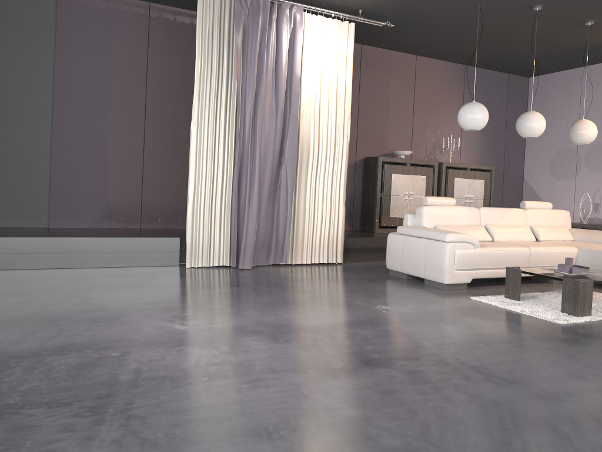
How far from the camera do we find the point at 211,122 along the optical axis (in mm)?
5421

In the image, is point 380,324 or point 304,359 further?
point 380,324

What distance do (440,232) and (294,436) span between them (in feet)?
11.1

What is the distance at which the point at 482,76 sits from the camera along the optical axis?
8.62 metres

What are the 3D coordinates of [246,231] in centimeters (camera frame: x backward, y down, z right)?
(-545, 32, -57)

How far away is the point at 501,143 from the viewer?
888 cm

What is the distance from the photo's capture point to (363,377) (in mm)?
2453

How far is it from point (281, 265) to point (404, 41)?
3693mm

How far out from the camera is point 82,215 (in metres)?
5.97

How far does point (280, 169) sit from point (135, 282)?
6.71ft

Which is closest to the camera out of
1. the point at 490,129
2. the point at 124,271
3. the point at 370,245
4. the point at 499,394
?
the point at 499,394

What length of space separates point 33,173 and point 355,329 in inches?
168

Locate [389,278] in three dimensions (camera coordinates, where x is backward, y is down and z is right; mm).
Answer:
(-5353, 799, 910)

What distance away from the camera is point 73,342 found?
2758 millimetres

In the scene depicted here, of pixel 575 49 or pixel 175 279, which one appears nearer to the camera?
pixel 175 279

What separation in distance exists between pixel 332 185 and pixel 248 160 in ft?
3.83

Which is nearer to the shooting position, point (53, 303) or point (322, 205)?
point (53, 303)

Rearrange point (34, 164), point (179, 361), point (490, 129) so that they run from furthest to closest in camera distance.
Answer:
1. point (490, 129)
2. point (34, 164)
3. point (179, 361)

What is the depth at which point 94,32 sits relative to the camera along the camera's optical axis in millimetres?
5947

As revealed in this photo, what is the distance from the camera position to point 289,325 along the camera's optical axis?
3.31 meters

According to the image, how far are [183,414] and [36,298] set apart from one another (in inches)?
89.8

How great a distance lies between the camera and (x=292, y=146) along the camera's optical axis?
568 centimetres

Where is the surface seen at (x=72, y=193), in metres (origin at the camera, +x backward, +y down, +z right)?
(-5.92, -0.07, -2.60)
